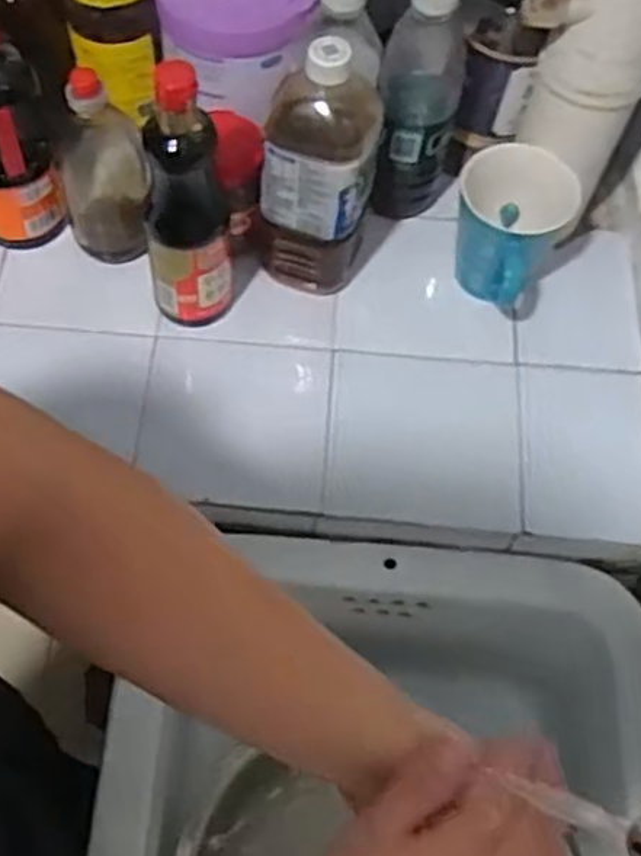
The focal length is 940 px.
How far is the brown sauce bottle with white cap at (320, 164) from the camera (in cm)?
73.3
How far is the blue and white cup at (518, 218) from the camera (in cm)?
75.8
